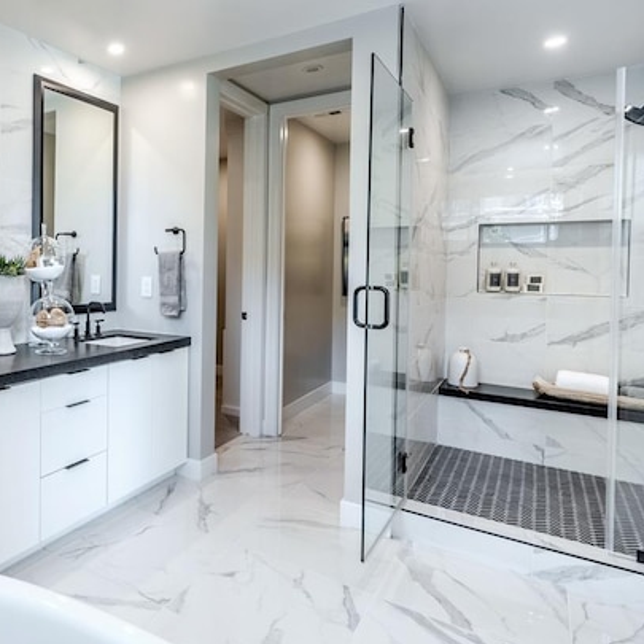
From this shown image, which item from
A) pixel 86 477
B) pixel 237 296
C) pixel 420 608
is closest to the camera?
pixel 420 608

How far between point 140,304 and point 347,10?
7.21 ft

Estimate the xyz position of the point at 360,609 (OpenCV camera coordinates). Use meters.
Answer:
(0.15, 1.09, 1.93)

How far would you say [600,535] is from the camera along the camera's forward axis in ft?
7.51

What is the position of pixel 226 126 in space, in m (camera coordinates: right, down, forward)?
(-0.81, -1.69, 3.78)

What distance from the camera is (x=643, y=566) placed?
6.60 feet

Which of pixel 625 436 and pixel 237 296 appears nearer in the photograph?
pixel 625 436

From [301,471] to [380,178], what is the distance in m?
1.97

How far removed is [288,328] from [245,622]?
2.34 m

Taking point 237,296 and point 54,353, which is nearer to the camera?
point 54,353

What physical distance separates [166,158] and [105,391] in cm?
148

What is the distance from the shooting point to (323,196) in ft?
15.0

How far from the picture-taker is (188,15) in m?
2.22

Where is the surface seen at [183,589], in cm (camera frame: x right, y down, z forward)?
(-55, 106, 205)

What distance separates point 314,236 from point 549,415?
2522 mm

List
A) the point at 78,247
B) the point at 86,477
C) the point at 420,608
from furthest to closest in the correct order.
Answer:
1. the point at 78,247
2. the point at 86,477
3. the point at 420,608

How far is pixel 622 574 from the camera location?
2.02 meters

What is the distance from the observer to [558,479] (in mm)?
2905

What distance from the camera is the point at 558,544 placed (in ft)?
7.24

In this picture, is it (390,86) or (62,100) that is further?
(62,100)

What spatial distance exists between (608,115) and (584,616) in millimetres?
2945

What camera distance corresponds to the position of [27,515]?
2.14 m

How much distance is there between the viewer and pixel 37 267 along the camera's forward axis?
2.49m
